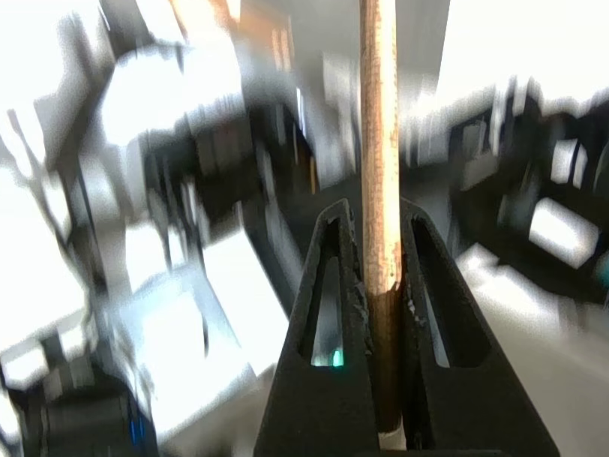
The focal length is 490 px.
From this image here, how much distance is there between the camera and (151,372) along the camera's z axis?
489 millimetres

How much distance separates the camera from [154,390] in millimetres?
489

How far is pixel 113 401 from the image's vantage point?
381 millimetres

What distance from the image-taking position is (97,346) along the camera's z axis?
1.546 feet

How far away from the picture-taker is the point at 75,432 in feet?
1.138

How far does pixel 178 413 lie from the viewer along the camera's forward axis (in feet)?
1.635

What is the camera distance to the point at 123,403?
38.0cm

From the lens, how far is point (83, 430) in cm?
35.0
